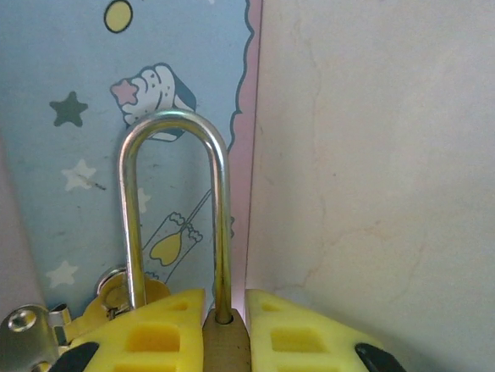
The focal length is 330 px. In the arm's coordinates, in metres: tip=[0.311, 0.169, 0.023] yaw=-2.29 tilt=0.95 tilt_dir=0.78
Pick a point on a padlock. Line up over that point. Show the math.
Padlock: pixel (225, 352)
Spot straight below the gripper: (271, 283)
Offset right in the picture ≈ 0.017 m, ignoring height (the point only appears left of the landing spot because of the viewpoint)
Offset up in the picture ≈ 0.007 m, ignoring height (the point only appears below the landing spot because of the viewpoint)
Picture right, in the arm's axes = (cos(yaw), sin(yaw)) = (cos(-2.29), sin(-2.29)) = (-0.659, -0.752)
Picture up, in the arm's axes = (-sin(yaw), cos(yaw)) = (0.752, -0.659)
Move = offset right × picture right + offset up × picture up = 0.017 × (-0.659, -0.752) + 0.007 × (0.752, -0.659) = (-0.006, -0.017) m
Goal = tip + move = (0.311, 0.169) + (-0.006, -0.017) = (0.305, 0.152) m
Distance to move = √((-0.006)² + (-0.017)²) = 0.018 m
Lined up before moving (within 0.02 m)? 0.018 < 0.02, so yes
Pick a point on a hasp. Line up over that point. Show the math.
Hasp: pixel (25, 335)
Spot straight below the gripper: (271, 283)
Offset right in the picture ≈ -0.012 m
Offset up in the picture ≈ 0.008 m, ignoring height (the point only appears below the landing spot because of the viewpoint)
Picture right, in the arm's axes = (cos(yaw), sin(yaw)) = (cos(-2.29), sin(-2.29)) = (-0.659, -0.752)
Picture up, in the arm's axes = (-sin(yaw), cos(yaw)) = (0.752, -0.659)
Move = offset right × picture right + offset up × picture up = -0.012 × (-0.659, -0.752) + 0.008 × (0.752, -0.659) = (0.014, 0.004) m
Goal = tip + move = (0.311, 0.169) + (0.014, 0.004) = (0.325, 0.173) m
Distance to move = √(0.014² + 0.004²) = 0.015 m
Lined up before moving (within 0.02 m)? 0.015 < 0.02, so yes
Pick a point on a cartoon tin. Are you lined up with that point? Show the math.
Cartoon tin: pixel (55, 86)
Spot straight below the gripper: (271, 283)
Offset right in the picture ≈ -0.012 m
Offset up in the picture ≈ 0.061 m
Picture right, in the arm's axes = (cos(yaw), sin(yaw)) = (cos(-2.29), sin(-2.29)) = (-0.659, -0.752)
Picture up, in the arm's axes = (-sin(yaw), cos(yaw)) = (0.752, -0.659)
Move = offset right × picture right + offset up × picture up = -0.012 × (-0.659, -0.752) + 0.061 × (0.752, -0.659) = (0.054, -0.031) m
Goal = tip + move = (0.311, 0.169) + (0.054, -0.031) = (0.365, 0.138) m
Distance to move = √(0.054² + (-0.031)²) = 0.062 m
Lined up (within 0.02 m)? 0.062 ≥ 0.02, so no
